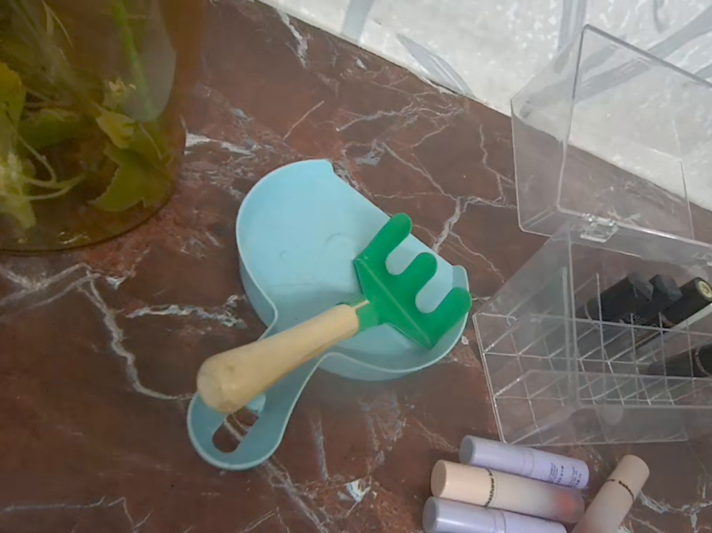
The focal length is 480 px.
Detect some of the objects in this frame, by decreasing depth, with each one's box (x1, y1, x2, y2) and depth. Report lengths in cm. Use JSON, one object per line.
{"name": "light blue plastic tray", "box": [187, 160, 468, 470], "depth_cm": 30.3}
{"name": "black lipstick tube", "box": [578, 273, 653, 322], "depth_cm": 30.3}
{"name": "pink lip gloss tube", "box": [459, 436, 589, 490], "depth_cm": 28.1}
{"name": "pink lip gloss tube", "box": [431, 460, 584, 524], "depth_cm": 25.6}
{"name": "green hand rake", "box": [197, 214, 471, 414], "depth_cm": 18.1}

